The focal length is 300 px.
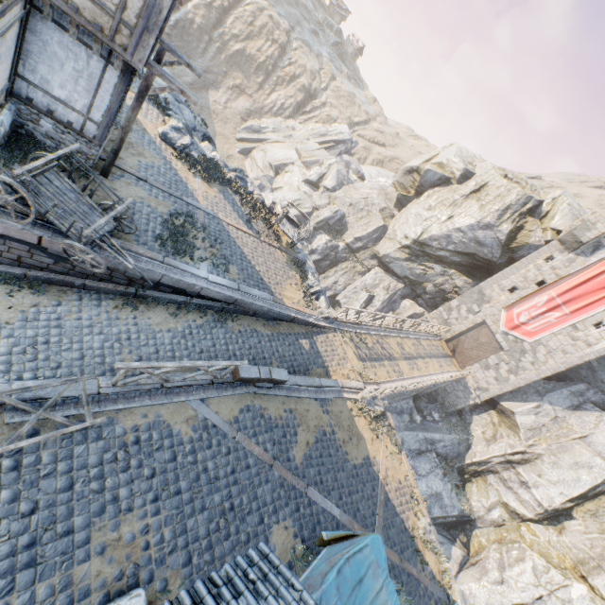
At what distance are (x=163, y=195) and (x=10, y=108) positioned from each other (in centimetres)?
467

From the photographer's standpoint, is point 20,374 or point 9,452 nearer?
point 9,452

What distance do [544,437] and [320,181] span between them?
113 ft

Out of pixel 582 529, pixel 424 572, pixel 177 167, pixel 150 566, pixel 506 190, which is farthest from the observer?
pixel 506 190

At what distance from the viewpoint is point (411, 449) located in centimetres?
2494

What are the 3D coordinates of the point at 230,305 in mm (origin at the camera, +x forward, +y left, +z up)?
(12344, 2951, -135)

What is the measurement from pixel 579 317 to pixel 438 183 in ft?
64.3

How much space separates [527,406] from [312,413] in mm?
22810

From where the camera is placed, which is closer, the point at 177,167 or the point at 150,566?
the point at 150,566

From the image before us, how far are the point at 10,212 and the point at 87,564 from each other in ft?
25.6

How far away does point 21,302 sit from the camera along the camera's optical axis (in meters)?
8.55

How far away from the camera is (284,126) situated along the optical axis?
45.8 meters

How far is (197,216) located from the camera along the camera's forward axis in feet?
42.5

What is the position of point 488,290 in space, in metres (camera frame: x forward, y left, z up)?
(27.34, -16.79, 1.07)

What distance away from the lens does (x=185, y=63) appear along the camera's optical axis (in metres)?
10.5

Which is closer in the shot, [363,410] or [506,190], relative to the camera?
[363,410]

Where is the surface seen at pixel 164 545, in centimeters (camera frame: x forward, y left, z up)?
(612, 278, -493)

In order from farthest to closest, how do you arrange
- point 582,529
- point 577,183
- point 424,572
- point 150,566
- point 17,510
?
point 577,183 > point 582,529 > point 424,572 > point 150,566 > point 17,510

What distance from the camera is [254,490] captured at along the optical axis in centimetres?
807

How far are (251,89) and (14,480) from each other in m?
53.9

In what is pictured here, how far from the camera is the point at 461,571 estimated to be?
1873 cm

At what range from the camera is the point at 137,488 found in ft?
20.8

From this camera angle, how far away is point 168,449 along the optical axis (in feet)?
23.5
